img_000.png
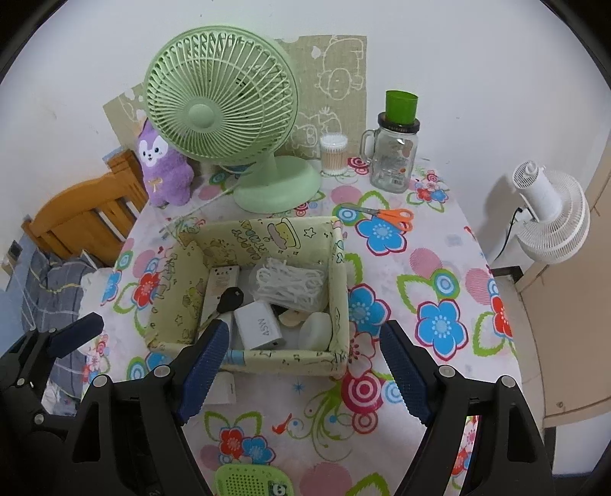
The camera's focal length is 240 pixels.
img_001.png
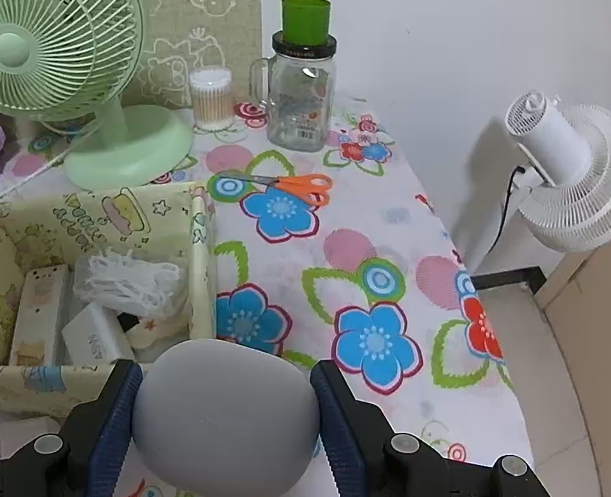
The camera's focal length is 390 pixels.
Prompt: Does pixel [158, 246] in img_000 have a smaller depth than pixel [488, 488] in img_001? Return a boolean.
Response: false

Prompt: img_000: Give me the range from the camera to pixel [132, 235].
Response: roughly 0.433 m

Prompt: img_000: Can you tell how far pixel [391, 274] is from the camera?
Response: roughly 0.314 m

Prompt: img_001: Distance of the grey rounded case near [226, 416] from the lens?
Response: roughly 0.096 m

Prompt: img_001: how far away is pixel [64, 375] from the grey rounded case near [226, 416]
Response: roughly 0.138 m

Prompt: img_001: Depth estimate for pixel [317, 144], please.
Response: roughly 0.470 m

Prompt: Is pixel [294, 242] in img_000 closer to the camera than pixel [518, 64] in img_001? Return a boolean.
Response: true

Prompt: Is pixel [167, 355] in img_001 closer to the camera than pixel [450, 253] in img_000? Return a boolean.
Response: true

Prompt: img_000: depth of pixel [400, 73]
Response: roughly 0.328 m

